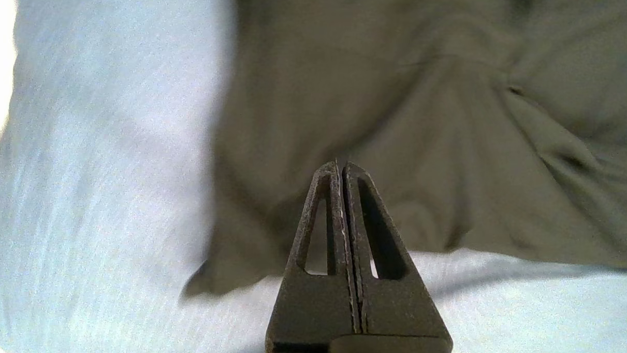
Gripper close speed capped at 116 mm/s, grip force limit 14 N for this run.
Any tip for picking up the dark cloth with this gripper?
pinch a raised fold or edge gently

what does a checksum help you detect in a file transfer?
corrupted or altered data

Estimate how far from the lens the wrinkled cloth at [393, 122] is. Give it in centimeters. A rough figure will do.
21 cm.

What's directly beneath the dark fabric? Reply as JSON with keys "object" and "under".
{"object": "pale sheet-like surface", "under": "dark fabric"}

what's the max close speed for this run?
The gripper close speed is capped at 116 mm/s.

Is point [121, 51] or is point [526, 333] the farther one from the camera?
Point [526, 333].

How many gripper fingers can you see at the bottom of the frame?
two fingers

